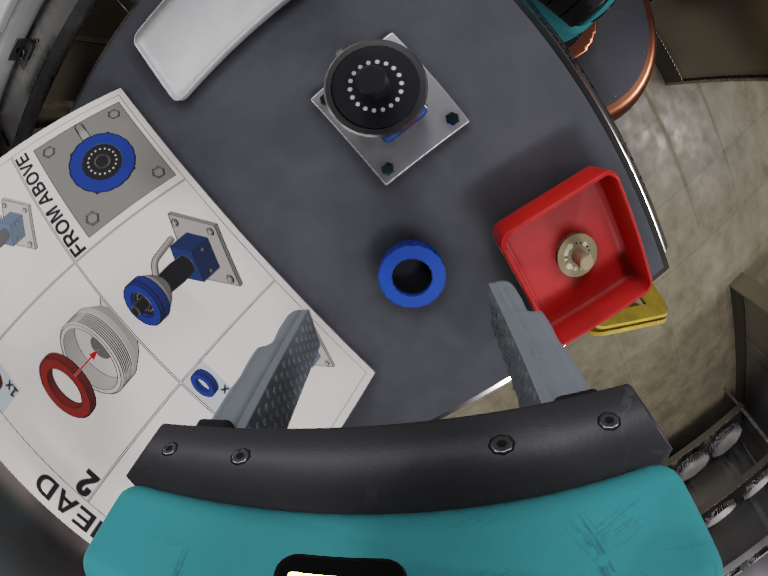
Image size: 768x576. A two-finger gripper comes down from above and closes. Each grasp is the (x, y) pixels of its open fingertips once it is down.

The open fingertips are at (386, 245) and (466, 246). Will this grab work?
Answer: No

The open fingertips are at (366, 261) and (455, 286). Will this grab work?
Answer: Yes

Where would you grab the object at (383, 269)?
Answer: [[368, 271], [455, 271]]

